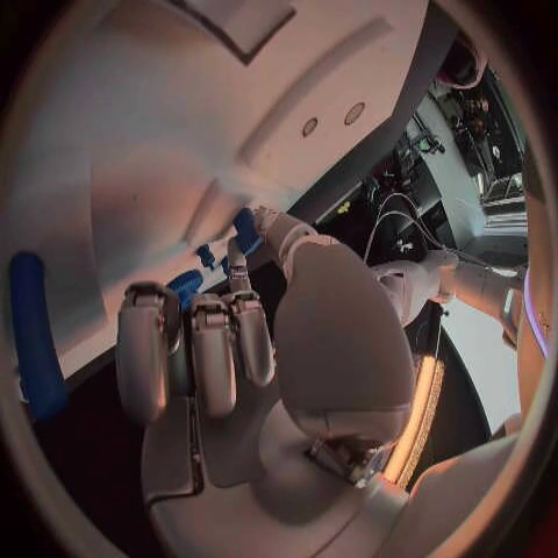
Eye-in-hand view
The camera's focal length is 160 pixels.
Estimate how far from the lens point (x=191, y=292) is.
0.170 meters
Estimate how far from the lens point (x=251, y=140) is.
0.073 meters
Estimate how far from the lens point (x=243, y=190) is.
0.107 meters
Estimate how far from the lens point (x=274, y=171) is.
0.110 meters
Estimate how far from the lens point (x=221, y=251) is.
0.189 meters
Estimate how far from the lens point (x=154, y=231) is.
0.073 meters
